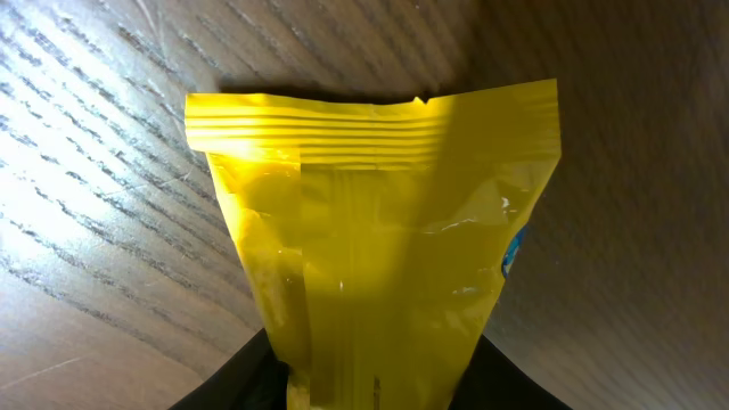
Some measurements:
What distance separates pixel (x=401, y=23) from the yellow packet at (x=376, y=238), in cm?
around 4.1 cm
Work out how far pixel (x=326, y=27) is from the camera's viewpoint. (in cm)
around 6.8 cm
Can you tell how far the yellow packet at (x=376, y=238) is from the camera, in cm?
around 6.9 cm
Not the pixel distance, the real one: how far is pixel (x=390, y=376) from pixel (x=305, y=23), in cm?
around 6.5 cm
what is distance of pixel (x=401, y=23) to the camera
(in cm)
around 6.9 cm
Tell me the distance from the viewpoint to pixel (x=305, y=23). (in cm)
around 6.7 cm
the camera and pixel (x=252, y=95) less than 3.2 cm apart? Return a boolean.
false
